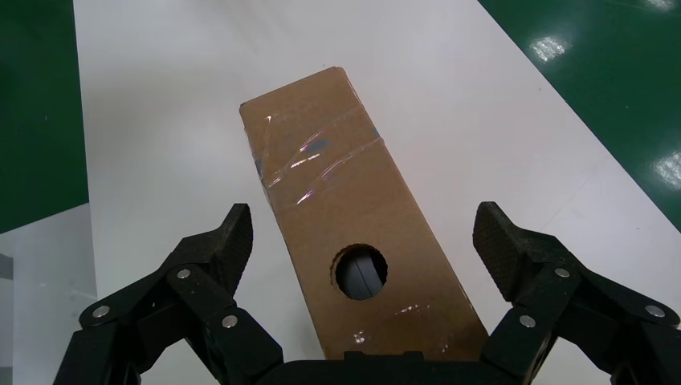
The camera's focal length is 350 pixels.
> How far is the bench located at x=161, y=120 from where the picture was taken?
46.3 cm.
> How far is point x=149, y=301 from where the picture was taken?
9.6 cm.
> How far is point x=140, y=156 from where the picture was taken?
44.6 cm.
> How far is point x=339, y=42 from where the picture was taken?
49.5 cm.
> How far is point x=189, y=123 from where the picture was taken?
45.8 cm.
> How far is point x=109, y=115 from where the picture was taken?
47.3 cm.
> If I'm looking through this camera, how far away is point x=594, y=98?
128.9 cm.
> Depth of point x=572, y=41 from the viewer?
139.6 cm.
